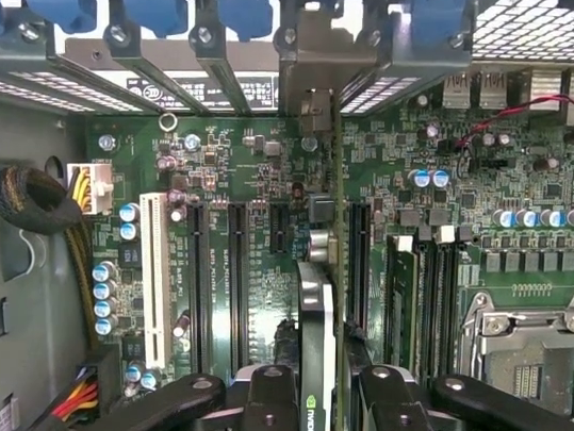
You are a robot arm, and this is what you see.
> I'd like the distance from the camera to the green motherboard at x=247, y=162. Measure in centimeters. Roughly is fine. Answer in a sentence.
The green motherboard at x=247, y=162 lies at roughly 21 centimeters from the camera.
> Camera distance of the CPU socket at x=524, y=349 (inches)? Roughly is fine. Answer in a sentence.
The CPU socket at x=524, y=349 sits 9 inches from the camera.
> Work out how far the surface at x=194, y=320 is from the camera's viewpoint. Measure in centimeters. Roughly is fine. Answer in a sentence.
The surface at x=194, y=320 is at a depth of 22 centimeters.
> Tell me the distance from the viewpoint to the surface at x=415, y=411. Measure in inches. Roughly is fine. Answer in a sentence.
The surface at x=415, y=411 lies at roughly 3 inches from the camera.
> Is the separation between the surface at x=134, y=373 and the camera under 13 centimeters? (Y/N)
N
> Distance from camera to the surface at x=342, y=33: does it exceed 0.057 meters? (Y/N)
Y
